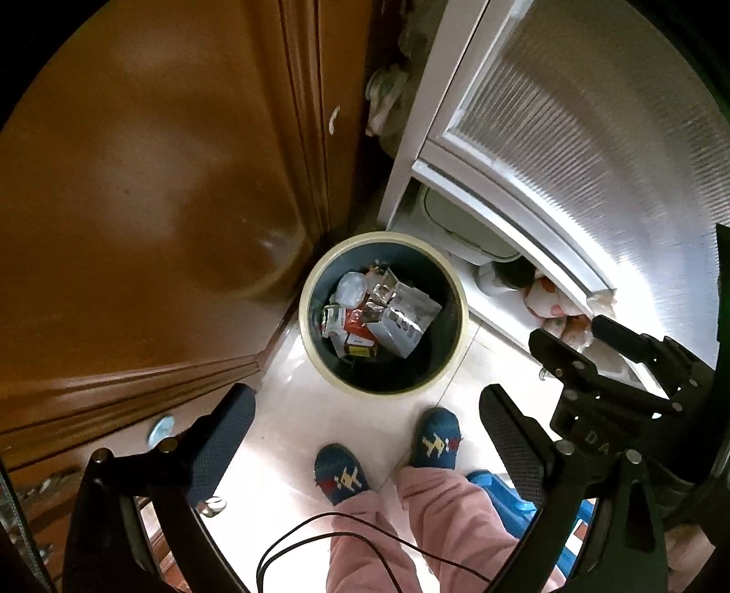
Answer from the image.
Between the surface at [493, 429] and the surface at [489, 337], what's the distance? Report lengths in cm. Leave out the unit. 59.6
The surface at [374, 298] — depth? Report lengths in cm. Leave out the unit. 49.1
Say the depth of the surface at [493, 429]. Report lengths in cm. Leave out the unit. 9.1
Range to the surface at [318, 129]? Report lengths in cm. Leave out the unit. 17.7
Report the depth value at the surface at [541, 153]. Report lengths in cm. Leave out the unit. 15.5
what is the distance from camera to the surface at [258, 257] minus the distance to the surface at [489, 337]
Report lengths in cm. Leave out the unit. -39.2
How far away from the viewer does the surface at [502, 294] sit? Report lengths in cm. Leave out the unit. 52.0
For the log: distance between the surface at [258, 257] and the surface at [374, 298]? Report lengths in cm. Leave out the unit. 28.0
